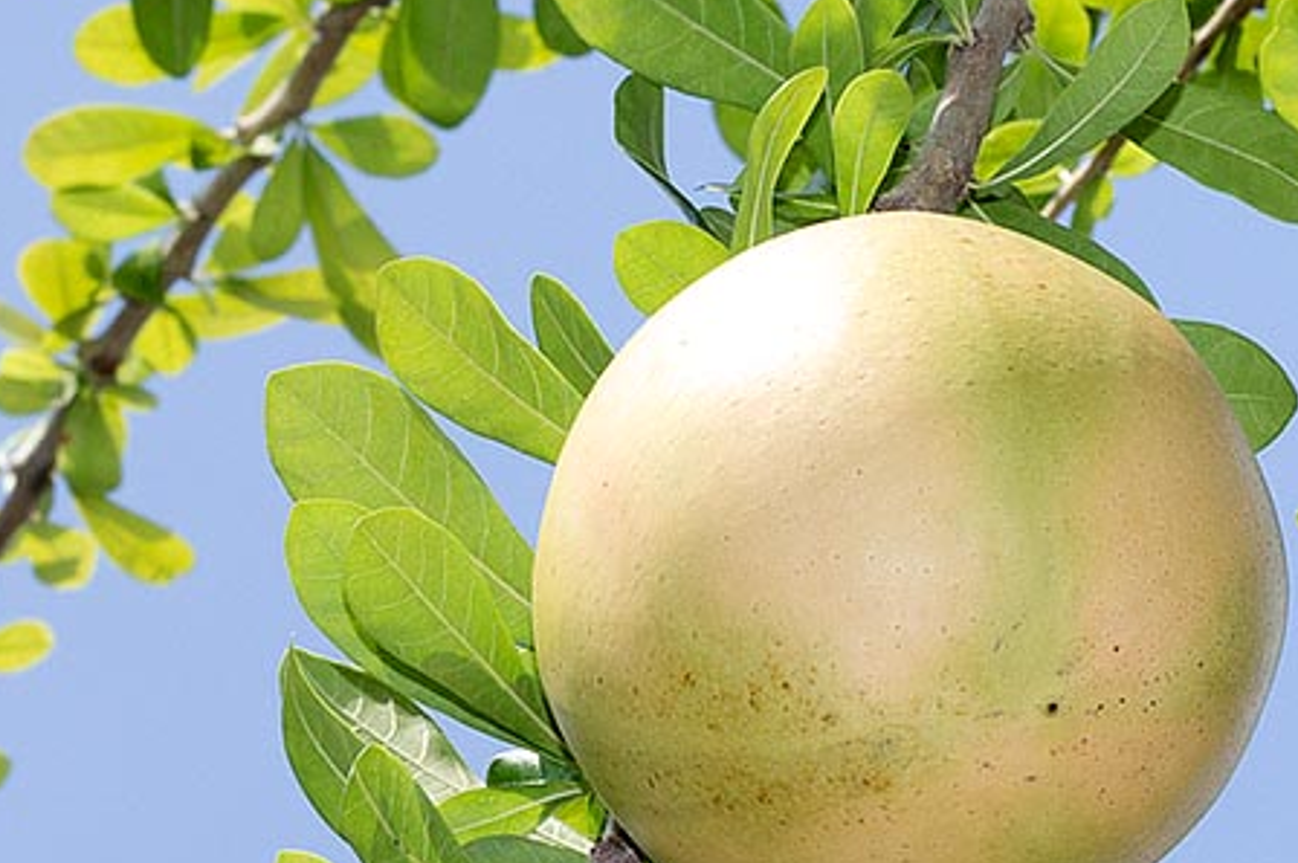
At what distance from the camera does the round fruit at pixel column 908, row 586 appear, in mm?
approx. 1018 millimeters
